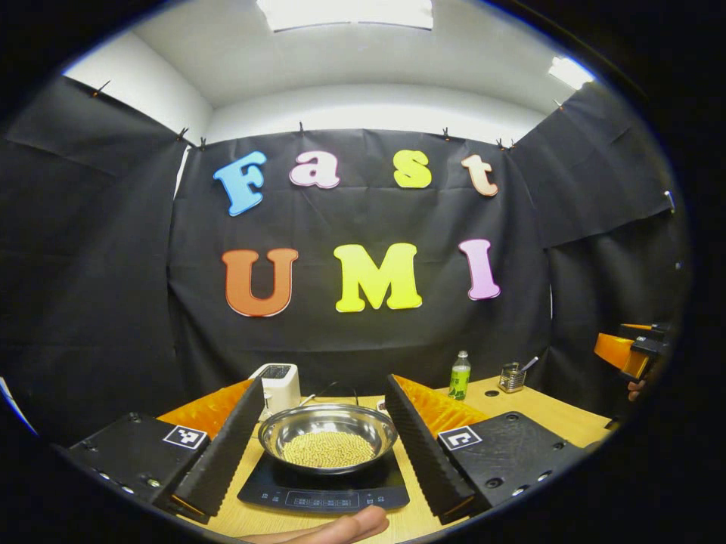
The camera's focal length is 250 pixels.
<question>Between the pot seen at (327, 434) and the point at (247, 142), how far is it? No need to be exact.</question>
<answer>139 centimetres</answer>
<question>please estimate depth for the pot seen at (327, 434)
No need to be exact.</question>
<answer>39 centimetres</answer>
<question>How far is the point at (265, 210) from me, looking through this camera? No need to be exact.</question>
<answer>92 centimetres</answer>
<question>Find the depth of the point at (380, 387). No need to be exact.</question>
<answer>83 centimetres</answer>
<question>Please verify whether the lens is less than 400 centimetres from the point at (292, 96). Yes or no?</question>
<answer>yes</answer>
